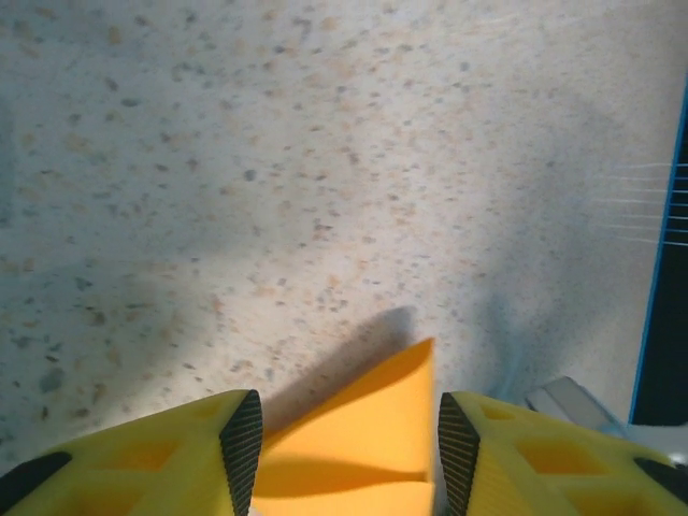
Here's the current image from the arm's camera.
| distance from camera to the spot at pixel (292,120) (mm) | 115 |
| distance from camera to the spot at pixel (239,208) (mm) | 108 |
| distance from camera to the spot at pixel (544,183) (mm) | 244 |
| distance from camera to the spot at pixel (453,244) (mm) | 183 |
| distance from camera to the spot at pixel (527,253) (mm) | 242 |
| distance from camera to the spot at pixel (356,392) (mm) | 139 |
